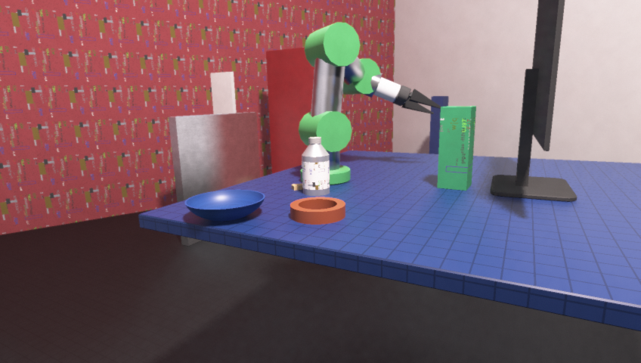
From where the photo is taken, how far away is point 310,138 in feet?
2.91

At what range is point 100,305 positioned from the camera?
1.62 m

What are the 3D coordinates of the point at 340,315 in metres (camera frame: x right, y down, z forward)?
(0.080, 0.535, 1.500)

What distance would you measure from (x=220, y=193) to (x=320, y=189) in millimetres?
230

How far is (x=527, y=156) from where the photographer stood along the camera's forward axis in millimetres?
881

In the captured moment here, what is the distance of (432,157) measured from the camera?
143.0 centimetres

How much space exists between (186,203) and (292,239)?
241 millimetres

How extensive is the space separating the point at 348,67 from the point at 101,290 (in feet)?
5.05

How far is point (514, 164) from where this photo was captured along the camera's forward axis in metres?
1.25

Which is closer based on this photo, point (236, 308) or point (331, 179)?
point (331, 179)

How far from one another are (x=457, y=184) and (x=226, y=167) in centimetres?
185.4

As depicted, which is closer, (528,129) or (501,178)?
(528,129)

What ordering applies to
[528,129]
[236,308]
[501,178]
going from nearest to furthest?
[528,129] → [501,178] → [236,308]

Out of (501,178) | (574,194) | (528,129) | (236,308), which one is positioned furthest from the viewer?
(236,308)

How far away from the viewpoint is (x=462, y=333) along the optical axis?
4.497ft

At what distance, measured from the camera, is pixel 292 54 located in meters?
2.65

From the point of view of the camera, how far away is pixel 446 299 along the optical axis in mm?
1600

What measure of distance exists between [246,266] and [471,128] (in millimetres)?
1429

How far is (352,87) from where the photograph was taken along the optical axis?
1.16m

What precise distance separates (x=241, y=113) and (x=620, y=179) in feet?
7.00

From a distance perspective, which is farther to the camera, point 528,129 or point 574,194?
point 528,129

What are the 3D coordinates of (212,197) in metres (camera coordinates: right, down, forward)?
(-0.229, 0.033, 0.800)

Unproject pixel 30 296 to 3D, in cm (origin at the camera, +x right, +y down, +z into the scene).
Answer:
(-132.1, 52.2, 171.5)
